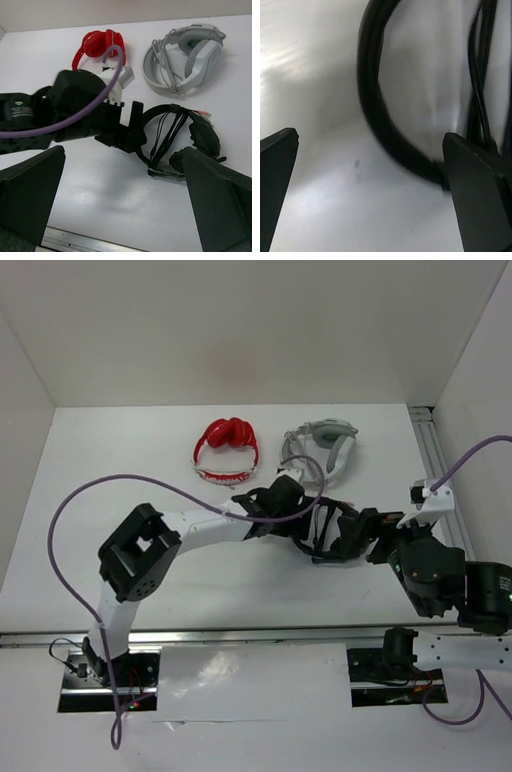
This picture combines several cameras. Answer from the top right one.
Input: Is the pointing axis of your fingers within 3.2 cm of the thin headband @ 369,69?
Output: yes
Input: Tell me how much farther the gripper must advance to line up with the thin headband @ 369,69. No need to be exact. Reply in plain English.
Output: Measured along the approach axis, the fingertips are short of the thin headband @ 369,69 by 3 cm.
